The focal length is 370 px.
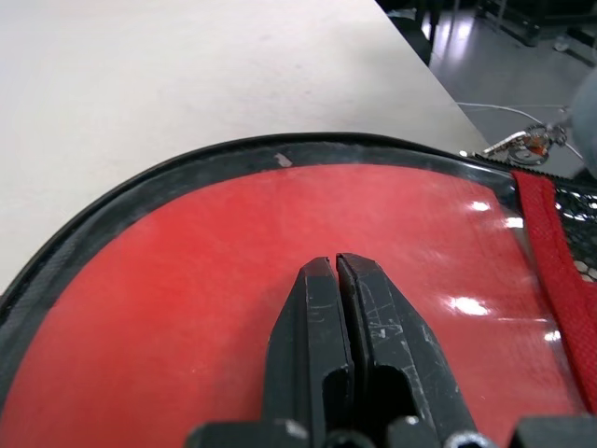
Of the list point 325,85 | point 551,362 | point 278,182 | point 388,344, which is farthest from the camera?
point 325,85

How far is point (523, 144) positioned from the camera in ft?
0.542

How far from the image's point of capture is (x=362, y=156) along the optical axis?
0.148 meters

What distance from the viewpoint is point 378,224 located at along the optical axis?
12.8 centimetres

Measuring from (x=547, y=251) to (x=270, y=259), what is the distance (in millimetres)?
90

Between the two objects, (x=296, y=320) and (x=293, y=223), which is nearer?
(x=296, y=320)

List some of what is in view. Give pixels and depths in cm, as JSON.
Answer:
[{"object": "case", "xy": [205, 299], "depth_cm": 10.8}]

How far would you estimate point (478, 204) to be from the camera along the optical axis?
5.29 inches

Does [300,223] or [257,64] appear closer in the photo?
[300,223]

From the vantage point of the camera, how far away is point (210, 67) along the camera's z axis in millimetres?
257

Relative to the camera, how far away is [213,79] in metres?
0.245

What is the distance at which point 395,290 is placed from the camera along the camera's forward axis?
0.075 m

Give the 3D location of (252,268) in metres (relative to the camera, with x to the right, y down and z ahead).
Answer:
(-0.015, 0.013, 0.116)

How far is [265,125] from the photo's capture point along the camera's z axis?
0.207m

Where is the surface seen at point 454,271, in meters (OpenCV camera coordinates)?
(0.050, 0.014, 0.117)

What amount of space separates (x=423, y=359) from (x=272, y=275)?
0.061 m

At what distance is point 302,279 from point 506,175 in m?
0.103

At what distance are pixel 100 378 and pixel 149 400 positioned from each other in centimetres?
1.5
